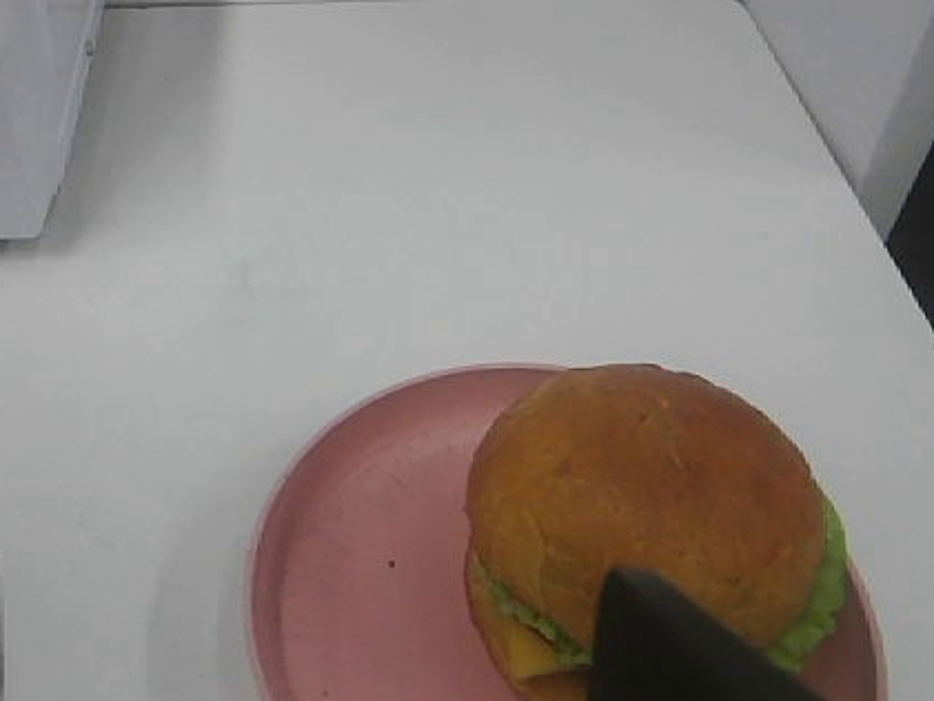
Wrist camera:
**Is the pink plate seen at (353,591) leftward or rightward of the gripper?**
right

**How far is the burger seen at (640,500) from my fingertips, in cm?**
16.1

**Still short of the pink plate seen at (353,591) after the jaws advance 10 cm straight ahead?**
yes

